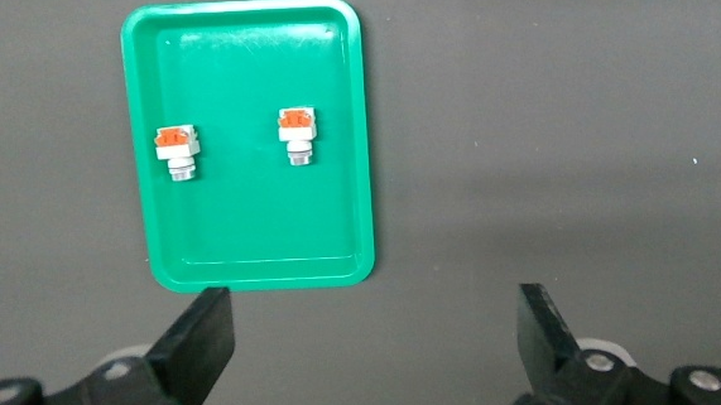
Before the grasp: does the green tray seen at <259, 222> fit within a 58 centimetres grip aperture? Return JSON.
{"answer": true}
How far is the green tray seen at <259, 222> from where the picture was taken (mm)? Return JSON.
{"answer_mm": 591}
